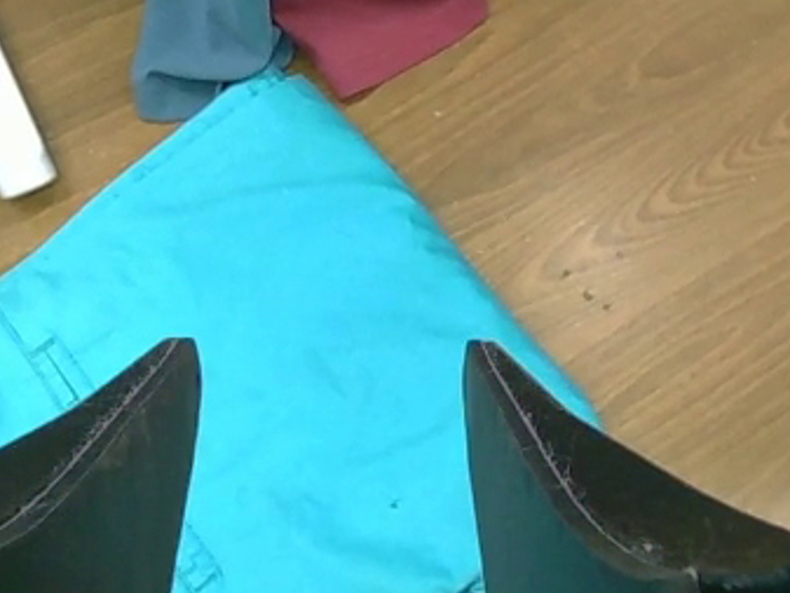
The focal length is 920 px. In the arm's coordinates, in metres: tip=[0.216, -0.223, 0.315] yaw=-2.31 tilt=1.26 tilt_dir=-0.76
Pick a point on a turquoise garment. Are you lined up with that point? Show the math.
Turquoise garment: pixel (266, 240)
Spot straight below the gripper: (319, 524)
Gap right in the picture ≈ -0.029 m
Gap up in the picture ≈ 0.132 m
Picture right, in the arm's axes = (cos(yaw), sin(yaw)) = (cos(-2.31), sin(-2.31)) = (-0.674, -0.739)
Picture up, in the arm's axes = (-sin(yaw), cos(yaw)) = (0.739, -0.674)
Move = gap right × picture right + gap up × picture up = -0.029 × (-0.674, -0.739) + 0.132 × (0.739, -0.674) = (0.117, -0.068) m
Target = tip + move = (0.216, -0.223) + (0.117, -0.068) = (0.333, -0.291) m
Length of the move = √(0.117² + (-0.068)²) = 0.135 m
Lined up (within 0.02 m)? 0.135 ≥ 0.02, so no
